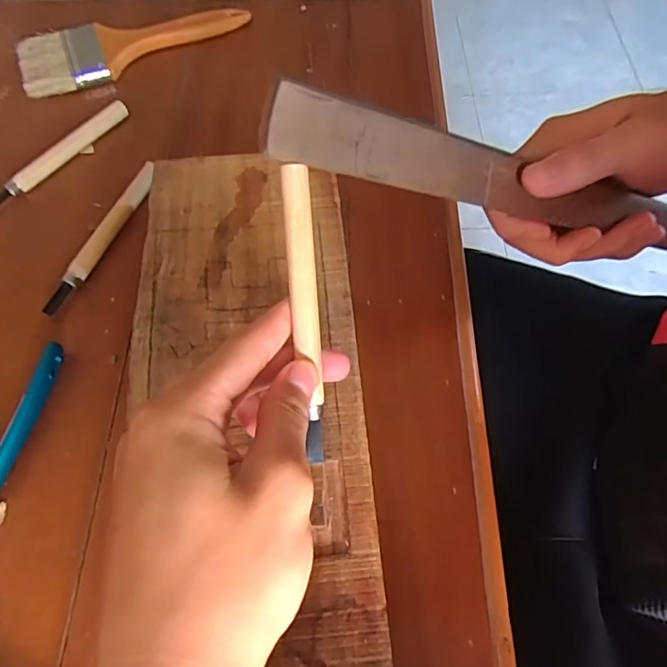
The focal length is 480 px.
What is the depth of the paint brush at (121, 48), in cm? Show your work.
Edge pixels: (18, 69), (251, 20)
Real size parallel to the image plane ≈ 19.9 cm
Size in pixels = √((251 − 18)² + (69 − 20)²) = 238 px
Distance = focal length × real size / size in pixels = 480 × 19.9 / 238 = 40.1 cm
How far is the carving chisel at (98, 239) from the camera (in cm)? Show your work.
Edge pixels: (154, 167), (46, 315)
Real size parallel to the image plane ≈ 12.1 cm
Size in pixels = √((154 − 46)² + (315 − 167)²) = 183 px
Distance = focal length × real size / size in pixels = 480 × 12.1 / 183 = 31.7 cm
